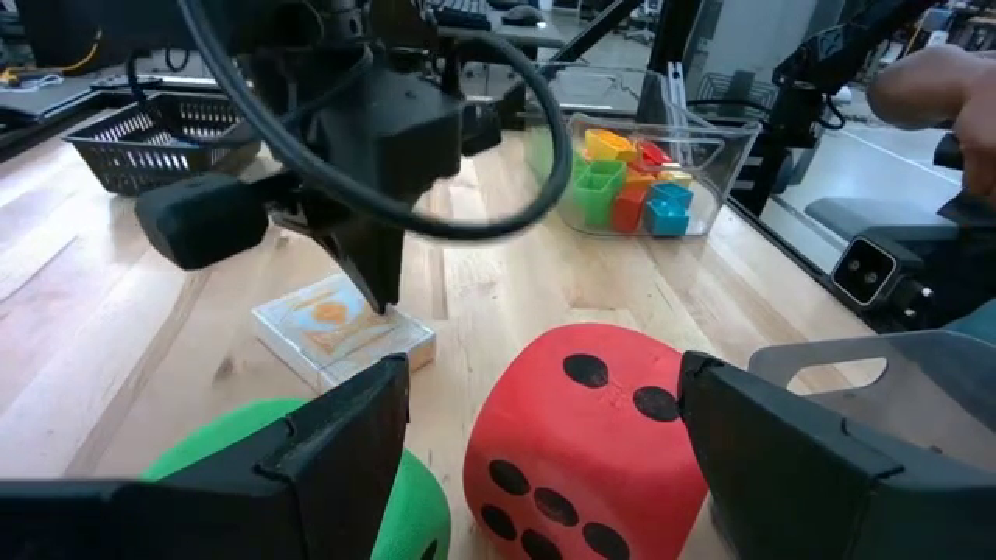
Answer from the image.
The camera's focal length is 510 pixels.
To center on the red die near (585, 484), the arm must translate right.
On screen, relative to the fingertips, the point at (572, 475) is lower.
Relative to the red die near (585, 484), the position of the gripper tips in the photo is higher.
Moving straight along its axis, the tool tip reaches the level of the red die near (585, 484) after 29 mm.
